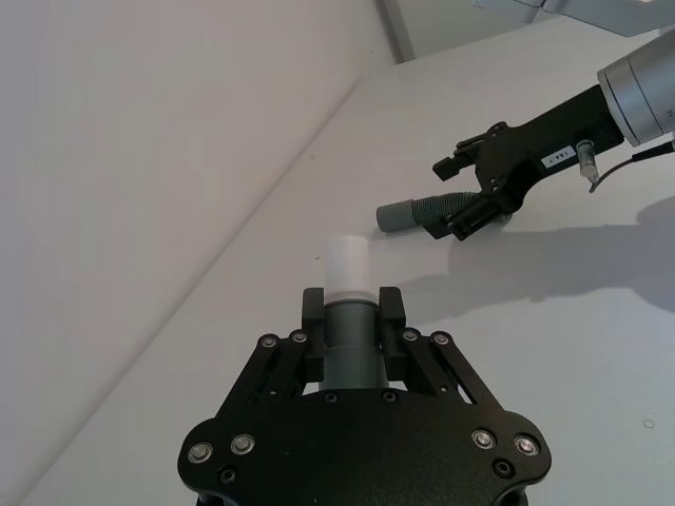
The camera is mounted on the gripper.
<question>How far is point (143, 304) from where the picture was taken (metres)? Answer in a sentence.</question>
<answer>From the viewpoint of this photo, point (143, 304) is 0.450 metres away.</answer>
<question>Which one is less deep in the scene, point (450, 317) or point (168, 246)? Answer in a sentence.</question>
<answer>Of point (450, 317) and point (168, 246), the lower depth value goes to point (450, 317).</answer>
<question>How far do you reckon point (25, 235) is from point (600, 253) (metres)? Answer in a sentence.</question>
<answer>Measured point to point, point (25, 235) and point (600, 253) are 0.461 metres apart.</answer>
